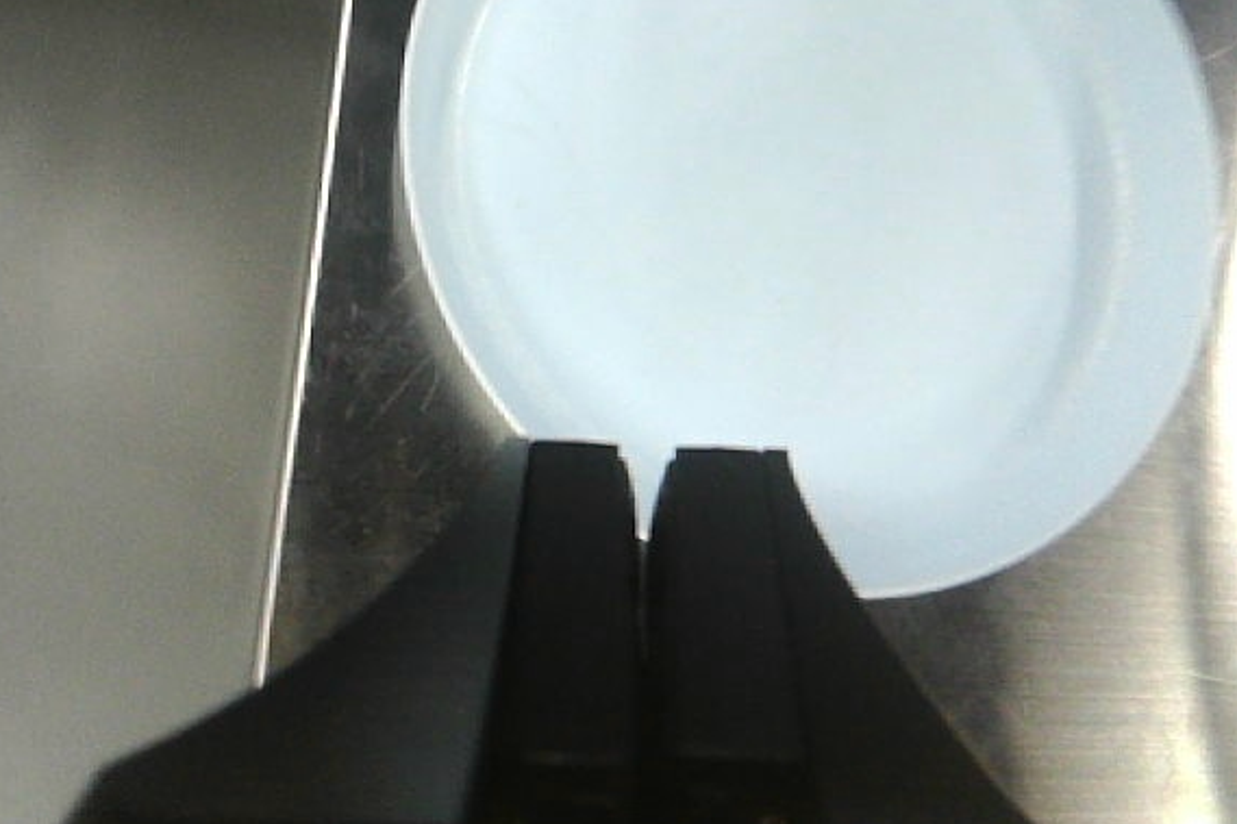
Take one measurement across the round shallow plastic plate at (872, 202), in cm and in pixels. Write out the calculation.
Physical span ~ 18.7 cm
Opposite edges: (407, 202), (1214, 202)
Apparent span = 1214 - 407 = 807 px
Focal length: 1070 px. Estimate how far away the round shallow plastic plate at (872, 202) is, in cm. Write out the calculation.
Depth = focal length * physical span / apparent span = 1070 * 18.7 / 807 = 24.8 cm
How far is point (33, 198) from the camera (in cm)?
94.7
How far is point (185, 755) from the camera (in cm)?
6.4
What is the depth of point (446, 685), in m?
0.073
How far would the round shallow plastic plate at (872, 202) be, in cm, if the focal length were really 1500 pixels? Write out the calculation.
Depth = focal length * physical span / apparent span = 1500 * 18.7 / 807 = 34.8 cm
